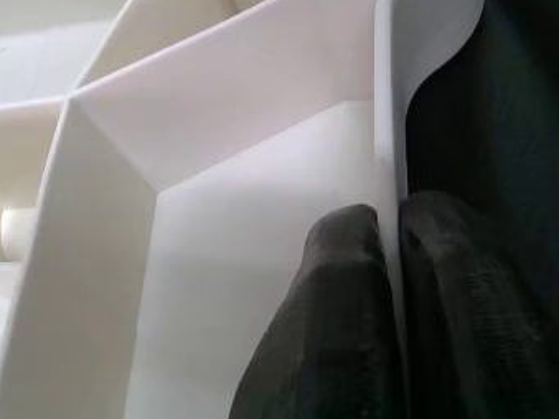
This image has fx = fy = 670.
> Distance, pixel (378, 327) to pixel (9, 223)?
[A] 0.057 meters [B] 0.086 meters [C] 0.131 meters
[C] 0.131 meters
> Identify whichever of pixel (177, 218) and pixel (485, 231) lies farther from the camera.
[A] pixel (485, 231) [B] pixel (177, 218)
[B] pixel (177, 218)
> How far off is pixel (485, 231) from pixel (263, 75)?
[A] 0.042 meters [B] 0.082 meters [C] 0.021 meters
[B] 0.082 meters
> What's the depth of pixel (9, 223) in this frame?
[A] 0.272 meters [B] 0.695 meters [C] 0.435 meters [D] 0.170 meters
[D] 0.170 meters
> checking depth order, pixel (378, 327) or pixel (157, 103) nearer the camera?
[A] pixel (378, 327) [B] pixel (157, 103)
[A] pixel (378, 327)
> Tell me the distance between pixel (157, 103) and pixel (530, 193).
[A] 0.083 meters [B] 0.149 meters
[A] 0.083 meters
> Estimate the camera's range to pixel (263, 75).
[A] 0.037 meters [B] 0.074 meters [C] 0.148 meters
[C] 0.148 meters
> What is the distance between the camera and pixel (530, 193)?
[A] 0.093 meters [B] 0.139 meters
[B] 0.139 meters
